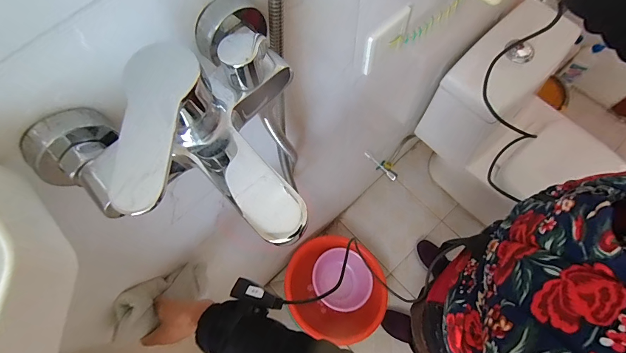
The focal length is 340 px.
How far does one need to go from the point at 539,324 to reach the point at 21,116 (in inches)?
13.72

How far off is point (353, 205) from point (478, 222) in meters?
0.505

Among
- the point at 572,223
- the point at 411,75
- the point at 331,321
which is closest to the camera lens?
the point at 572,223

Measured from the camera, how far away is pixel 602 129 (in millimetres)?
1543

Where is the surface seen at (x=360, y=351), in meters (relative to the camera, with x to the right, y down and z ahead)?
(0.168, 0.622, 1.199)

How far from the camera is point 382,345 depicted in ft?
4.005

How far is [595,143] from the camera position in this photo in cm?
104.6

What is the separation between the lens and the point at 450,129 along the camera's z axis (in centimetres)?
101.2

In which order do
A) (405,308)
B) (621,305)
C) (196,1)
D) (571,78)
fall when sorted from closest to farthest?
(621,305) < (196,1) < (405,308) < (571,78)

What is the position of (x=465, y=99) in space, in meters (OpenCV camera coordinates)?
(0.400, -0.201, 0.885)

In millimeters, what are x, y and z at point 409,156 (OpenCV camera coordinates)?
(411, -86, 1443)

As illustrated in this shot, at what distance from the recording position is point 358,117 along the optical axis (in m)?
1.320

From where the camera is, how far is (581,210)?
21.6 centimetres

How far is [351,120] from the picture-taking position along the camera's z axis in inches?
52.39

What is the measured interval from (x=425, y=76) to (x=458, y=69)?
0.296ft

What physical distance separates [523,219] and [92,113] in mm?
351

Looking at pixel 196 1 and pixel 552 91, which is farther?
pixel 552 91

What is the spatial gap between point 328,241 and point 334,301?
21.8cm

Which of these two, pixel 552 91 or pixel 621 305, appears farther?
pixel 552 91

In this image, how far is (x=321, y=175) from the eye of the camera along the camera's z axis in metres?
1.388

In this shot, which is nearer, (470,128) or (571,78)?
(470,128)

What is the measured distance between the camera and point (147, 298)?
516 mm

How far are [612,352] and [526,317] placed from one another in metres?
0.050
